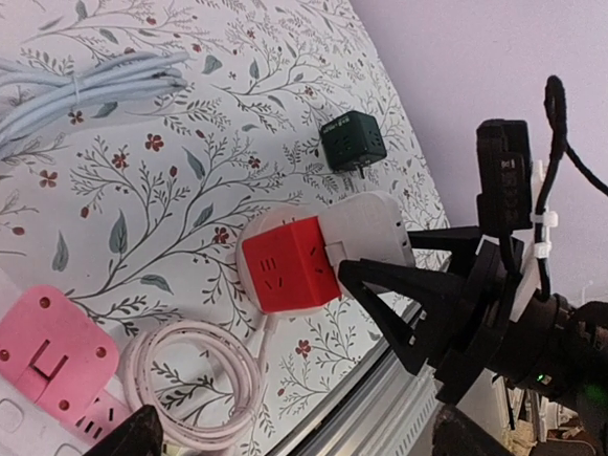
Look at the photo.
Operator: Would a leftward sideways sweep of the gripper, in the camera's view, be the direction that could clip the dark green cube at <353, 140>?
Robot: no
Operator: If y increases upward from the bottom of the image, is the y of the dark green cube at <353, 140> minus the y of the red cube socket positive or negative?
Robot: positive
